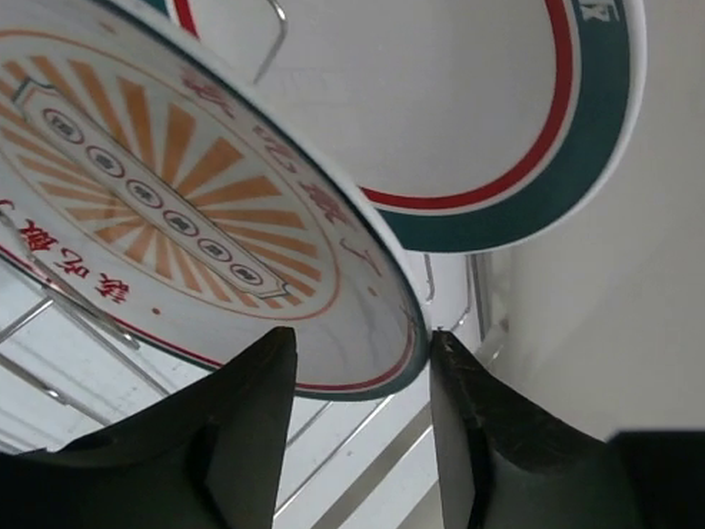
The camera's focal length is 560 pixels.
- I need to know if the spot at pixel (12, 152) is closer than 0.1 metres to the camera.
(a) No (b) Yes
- a
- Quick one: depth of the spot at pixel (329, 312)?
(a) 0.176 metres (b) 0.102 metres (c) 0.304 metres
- a
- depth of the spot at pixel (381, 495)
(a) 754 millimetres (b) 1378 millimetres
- a
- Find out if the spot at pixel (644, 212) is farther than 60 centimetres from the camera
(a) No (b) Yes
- a
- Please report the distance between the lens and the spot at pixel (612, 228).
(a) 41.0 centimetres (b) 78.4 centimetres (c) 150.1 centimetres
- a
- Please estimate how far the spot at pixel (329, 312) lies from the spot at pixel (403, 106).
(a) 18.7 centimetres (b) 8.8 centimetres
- b
